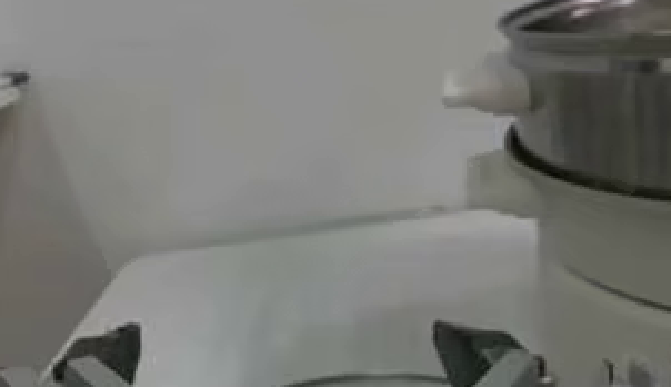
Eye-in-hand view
What distance is the surface at (416,225) from the camera at, in cm? 77.8 cm
Tell me the distance between the camera and the surface at (423,114). Answer in cm. 76.4 cm
From where this photo was taken, how far away is the surface at (63,78), in cm? 76.4 cm
Can you tell how far the surface at (278,276) is from the camera, in cm? 70.2 cm
Estimate the real-world distance between the surface at (423,114) and the surface at (416,225). Answer in cm. 11.5 cm
If I drew a straight line from the surface at (63,78) to the surface at (278,276), how long would it be, in cm? 32.1 cm
Find the depth of the surface at (318,247). Answer in cm. 75.6 cm
